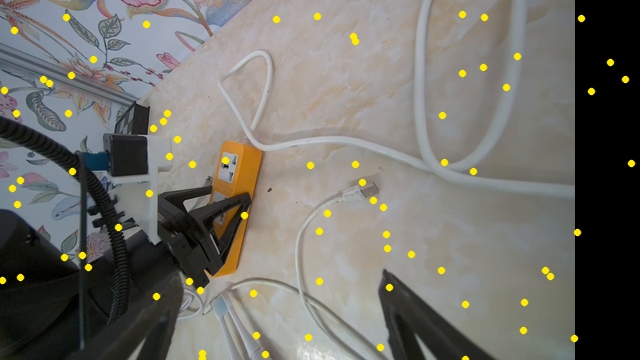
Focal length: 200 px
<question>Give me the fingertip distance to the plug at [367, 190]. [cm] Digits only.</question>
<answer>12.4</answer>
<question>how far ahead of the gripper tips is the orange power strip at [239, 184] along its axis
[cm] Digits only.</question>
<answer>14.4</answer>
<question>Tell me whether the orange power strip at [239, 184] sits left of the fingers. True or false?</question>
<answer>True</answer>
